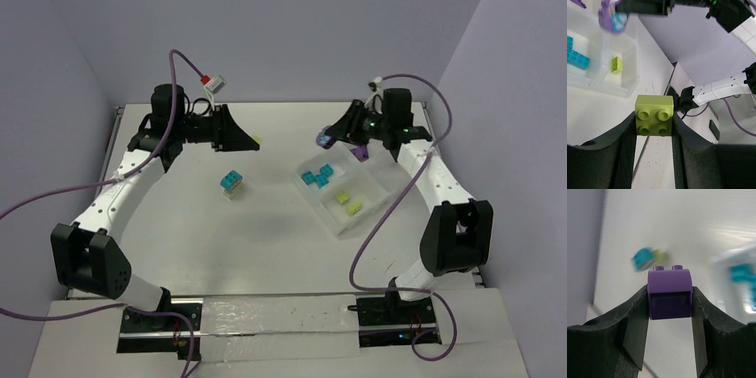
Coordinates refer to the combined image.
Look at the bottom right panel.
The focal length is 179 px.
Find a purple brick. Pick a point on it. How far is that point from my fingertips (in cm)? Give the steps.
Where the fingertips would meet: at (671, 290), depth ≈ 14.9 cm
Purple brick: at (669, 292), depth ≈ 12.8 cm
Ahead = object depth − fingertip depth = 12.8 − 14.9 = -2.1 cm
Right of the fingertips ≈ 0.0 cm
Down from the fingertips ≈ -0.1 cm
Straight-line distance = √(ahead² + right² + down²) = √((-2.1)² + 0.0² + (-0.1)²) = 2.1 cm
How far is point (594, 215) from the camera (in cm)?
77.5
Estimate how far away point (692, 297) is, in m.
0.121
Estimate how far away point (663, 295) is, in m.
0.129
